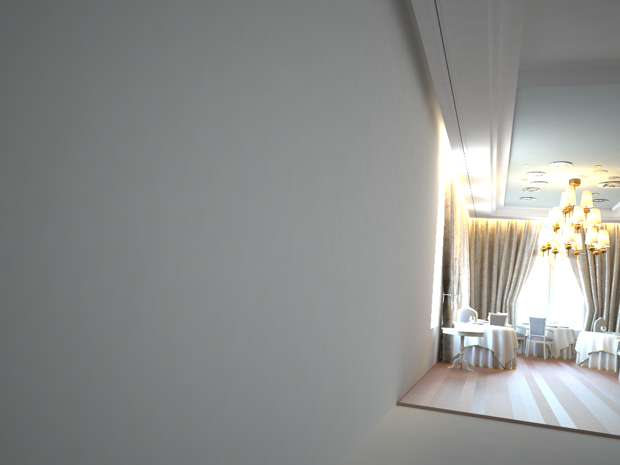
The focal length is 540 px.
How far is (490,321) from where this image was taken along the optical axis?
13.1 meters

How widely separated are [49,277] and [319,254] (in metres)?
2.23

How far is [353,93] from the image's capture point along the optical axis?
4.06 metres

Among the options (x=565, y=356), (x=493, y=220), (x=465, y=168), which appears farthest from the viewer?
(x=493, y=220)

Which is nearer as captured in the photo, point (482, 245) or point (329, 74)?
point (329, 74)

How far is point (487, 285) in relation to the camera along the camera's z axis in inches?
680

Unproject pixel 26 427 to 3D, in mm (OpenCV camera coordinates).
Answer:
(-700, 480, 1325)

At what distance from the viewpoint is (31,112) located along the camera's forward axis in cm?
129

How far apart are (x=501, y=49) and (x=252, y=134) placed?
4747mm

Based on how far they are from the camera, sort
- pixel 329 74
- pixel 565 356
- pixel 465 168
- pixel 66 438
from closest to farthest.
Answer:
pixel 66 438
pixel 329 74
pixel 465 168
pixel 565 356

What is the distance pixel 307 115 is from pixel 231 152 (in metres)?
0.98

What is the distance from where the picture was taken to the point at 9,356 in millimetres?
1269

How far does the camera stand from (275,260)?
277 centimetres

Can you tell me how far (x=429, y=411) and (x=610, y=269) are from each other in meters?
12.2

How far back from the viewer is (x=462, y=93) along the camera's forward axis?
7.17 metres

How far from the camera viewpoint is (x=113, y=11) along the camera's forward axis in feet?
5.08

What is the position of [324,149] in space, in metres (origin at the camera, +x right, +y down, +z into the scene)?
(0.10, -0.54, 3.47)

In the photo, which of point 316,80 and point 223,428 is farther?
point 316,80

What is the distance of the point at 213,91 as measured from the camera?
2103mm

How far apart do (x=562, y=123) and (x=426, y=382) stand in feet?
15.5

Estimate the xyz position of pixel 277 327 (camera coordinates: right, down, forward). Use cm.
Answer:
(-17, 51, 285)

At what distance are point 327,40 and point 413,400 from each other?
16.3 ft
